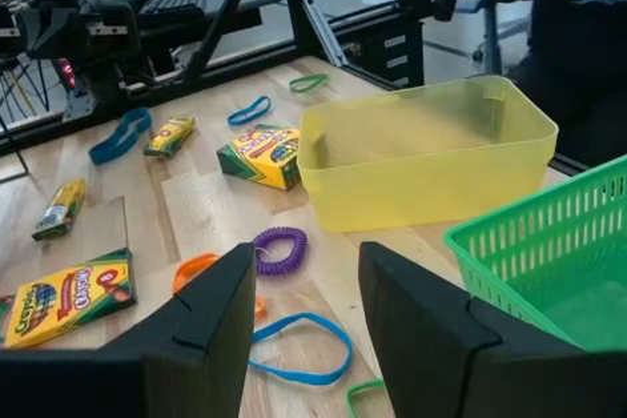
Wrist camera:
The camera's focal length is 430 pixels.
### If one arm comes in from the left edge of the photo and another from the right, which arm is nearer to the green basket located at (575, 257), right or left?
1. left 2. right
2

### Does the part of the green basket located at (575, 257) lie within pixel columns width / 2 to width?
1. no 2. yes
2

